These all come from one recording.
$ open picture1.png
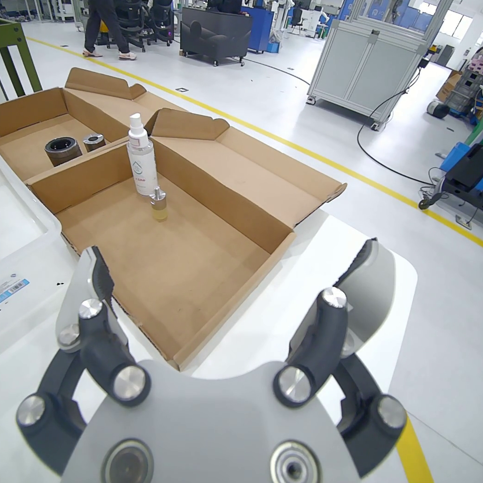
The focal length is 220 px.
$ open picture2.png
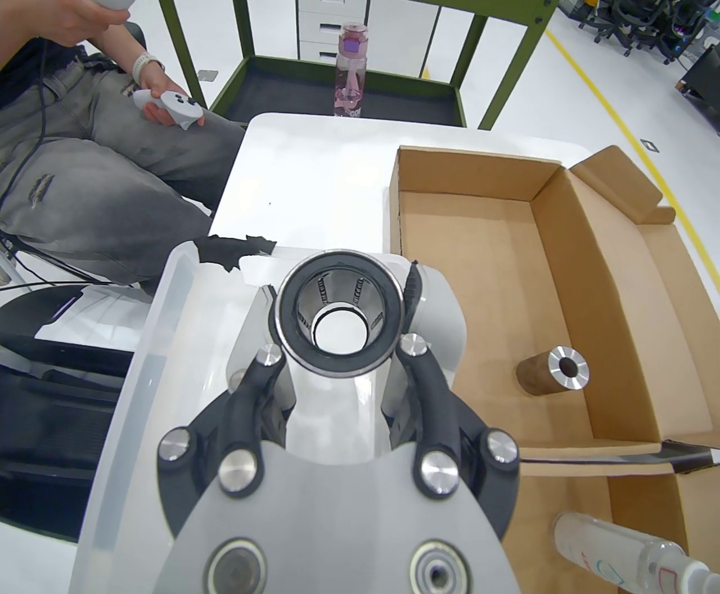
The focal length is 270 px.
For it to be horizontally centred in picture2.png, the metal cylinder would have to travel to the left.
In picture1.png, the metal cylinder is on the left.
